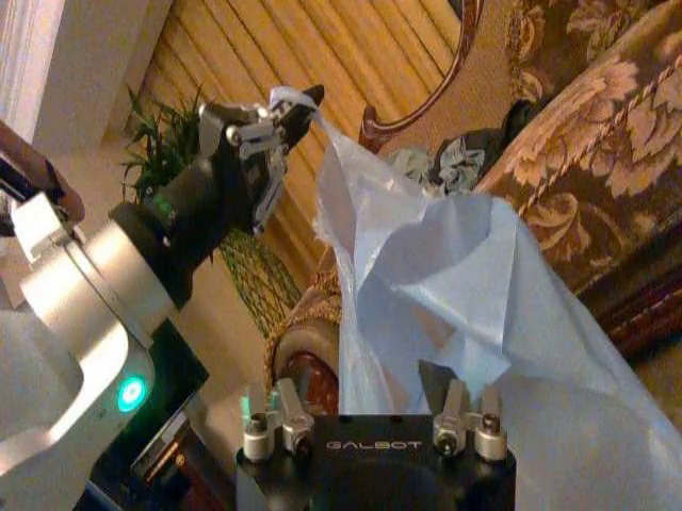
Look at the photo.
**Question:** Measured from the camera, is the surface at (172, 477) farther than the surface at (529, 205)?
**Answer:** Yes.

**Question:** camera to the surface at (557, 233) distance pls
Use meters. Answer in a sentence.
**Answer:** It's roughly 0.68 m from the lens.

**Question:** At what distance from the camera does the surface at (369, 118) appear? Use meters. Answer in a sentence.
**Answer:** Its depth is about 1.74 m.

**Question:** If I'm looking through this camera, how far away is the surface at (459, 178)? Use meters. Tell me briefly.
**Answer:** About 1.28 m.

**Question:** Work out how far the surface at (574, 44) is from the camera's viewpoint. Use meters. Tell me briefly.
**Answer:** Roughly 1.07 m.

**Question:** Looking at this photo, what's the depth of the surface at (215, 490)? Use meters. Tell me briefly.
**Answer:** Around 2.01 m.

